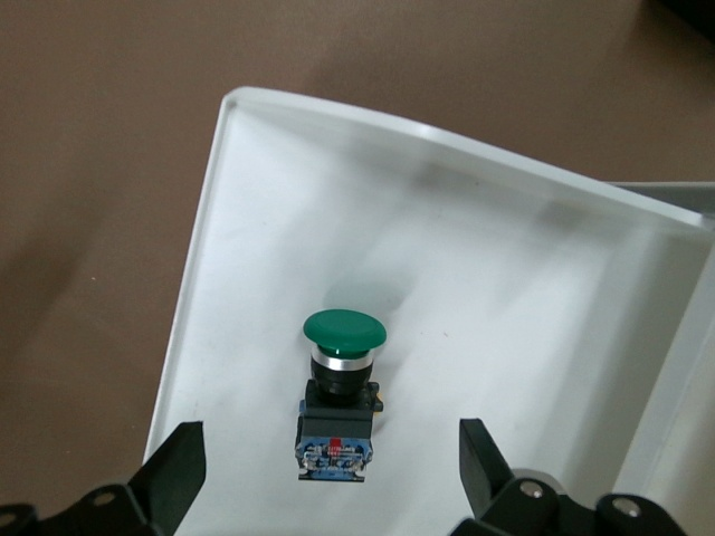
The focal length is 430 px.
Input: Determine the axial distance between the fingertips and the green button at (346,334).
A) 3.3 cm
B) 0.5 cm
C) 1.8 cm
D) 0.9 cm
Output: A
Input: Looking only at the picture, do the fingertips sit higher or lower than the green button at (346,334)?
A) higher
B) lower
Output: B
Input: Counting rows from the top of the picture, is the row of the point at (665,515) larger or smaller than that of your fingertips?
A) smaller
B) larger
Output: B
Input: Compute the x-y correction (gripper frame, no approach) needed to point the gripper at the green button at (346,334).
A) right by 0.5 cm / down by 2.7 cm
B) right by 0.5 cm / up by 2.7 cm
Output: B
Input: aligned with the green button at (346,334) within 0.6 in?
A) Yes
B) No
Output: B
